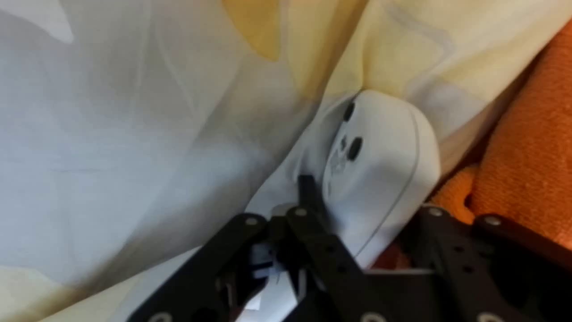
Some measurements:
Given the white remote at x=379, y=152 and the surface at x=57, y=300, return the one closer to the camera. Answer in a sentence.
The white remote at x=379, y=152 is nearer the lens.
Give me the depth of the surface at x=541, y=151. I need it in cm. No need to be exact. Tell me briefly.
Depth: 13 cm.
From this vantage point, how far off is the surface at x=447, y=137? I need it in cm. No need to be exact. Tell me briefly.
Approximately 15 cm.
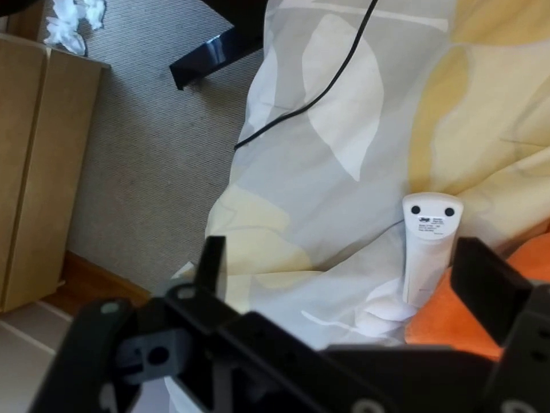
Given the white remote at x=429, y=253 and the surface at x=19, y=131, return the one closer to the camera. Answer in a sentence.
The white remote at x=429, y=253 is nearer the lens.
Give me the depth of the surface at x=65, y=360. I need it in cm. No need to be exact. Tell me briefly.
Depth: 9 cm.
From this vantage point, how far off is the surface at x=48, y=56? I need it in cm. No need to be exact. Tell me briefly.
Approximately 112 cm.
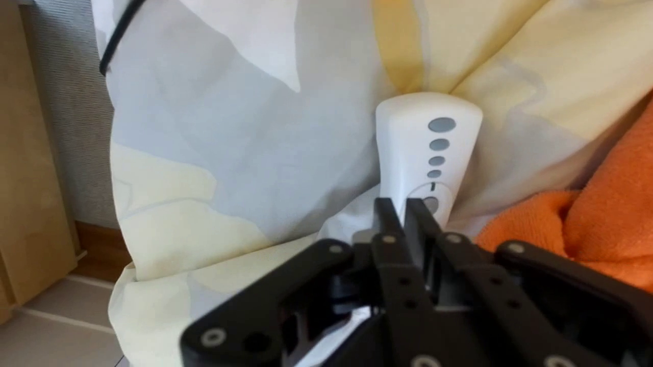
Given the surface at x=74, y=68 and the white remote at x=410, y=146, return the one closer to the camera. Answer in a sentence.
The white remote at x=410, y=146 is nearer the lens.
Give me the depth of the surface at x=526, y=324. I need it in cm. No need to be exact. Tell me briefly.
Depth: 8 cm.
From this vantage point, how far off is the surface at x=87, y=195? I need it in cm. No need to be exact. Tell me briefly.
Approximately 123 cm.
